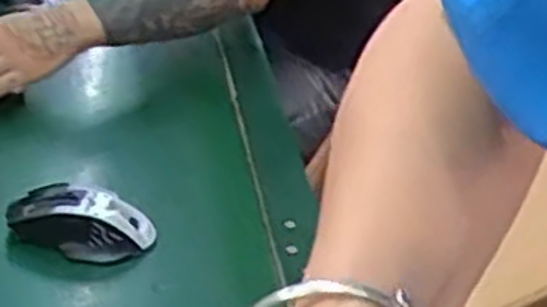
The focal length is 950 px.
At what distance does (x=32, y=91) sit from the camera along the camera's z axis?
95.9 cm

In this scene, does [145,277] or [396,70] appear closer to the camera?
[396,70]

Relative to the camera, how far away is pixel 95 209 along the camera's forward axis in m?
0.754

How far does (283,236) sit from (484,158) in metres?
0.517

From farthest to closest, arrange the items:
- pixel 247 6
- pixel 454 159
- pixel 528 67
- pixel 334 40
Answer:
pixel 334 40 > pixel 247 6 > pixel 454 159 > pixel 528 67

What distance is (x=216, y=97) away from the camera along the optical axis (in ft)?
3.650

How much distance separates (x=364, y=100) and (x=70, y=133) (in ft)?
2.416

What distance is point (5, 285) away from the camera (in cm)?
72.9

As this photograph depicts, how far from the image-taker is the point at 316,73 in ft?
4.848

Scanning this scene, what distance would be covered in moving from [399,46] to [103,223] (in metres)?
0.453

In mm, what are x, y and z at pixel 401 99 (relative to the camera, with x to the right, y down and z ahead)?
(42, -18, 312)

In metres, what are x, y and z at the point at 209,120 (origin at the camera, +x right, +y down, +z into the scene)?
(-0.074, -0.038, 1.098)

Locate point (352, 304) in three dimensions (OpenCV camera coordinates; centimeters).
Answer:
(2.0, 3.8, 23.7)

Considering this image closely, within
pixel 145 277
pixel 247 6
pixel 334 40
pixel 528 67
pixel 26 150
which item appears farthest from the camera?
pixel 334 40

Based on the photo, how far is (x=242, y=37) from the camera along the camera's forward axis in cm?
117.4

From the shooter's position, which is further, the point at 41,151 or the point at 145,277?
the point at 41,151

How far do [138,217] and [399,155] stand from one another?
513mm

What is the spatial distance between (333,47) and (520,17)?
4.148ft

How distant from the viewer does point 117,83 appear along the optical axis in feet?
3.415

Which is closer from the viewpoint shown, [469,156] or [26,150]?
[469,156]

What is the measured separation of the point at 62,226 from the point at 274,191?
51.0cm

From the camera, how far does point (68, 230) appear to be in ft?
2.437

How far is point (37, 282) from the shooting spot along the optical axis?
28.87 inches
